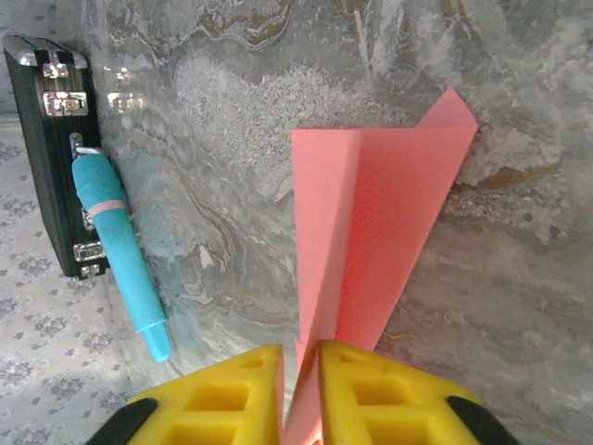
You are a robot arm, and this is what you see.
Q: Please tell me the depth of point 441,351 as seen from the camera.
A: 12.3 cm
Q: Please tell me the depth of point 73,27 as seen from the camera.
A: 44.2 cm
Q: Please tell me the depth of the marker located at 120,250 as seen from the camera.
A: 37.5 cm
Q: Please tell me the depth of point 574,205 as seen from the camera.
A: 8.5 cm
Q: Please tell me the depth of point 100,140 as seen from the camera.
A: 44.7 cm
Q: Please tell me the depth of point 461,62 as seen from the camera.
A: 9.8 cm
